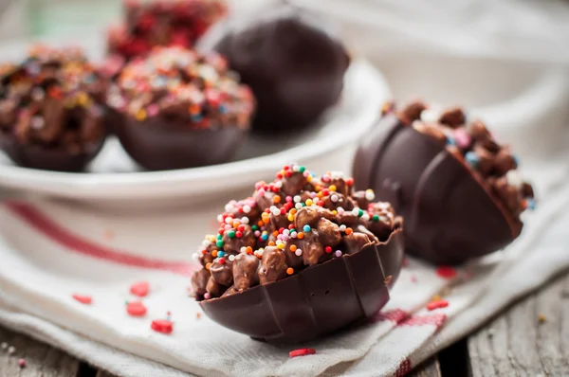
| the chocolate egg at <300, 259> grasp width | 51mm |
| lens-to-chocolate egg at <300, 259> distance | 335mm |
| the chocolate shell at <314, 296> depth (from camera) | 337mm |
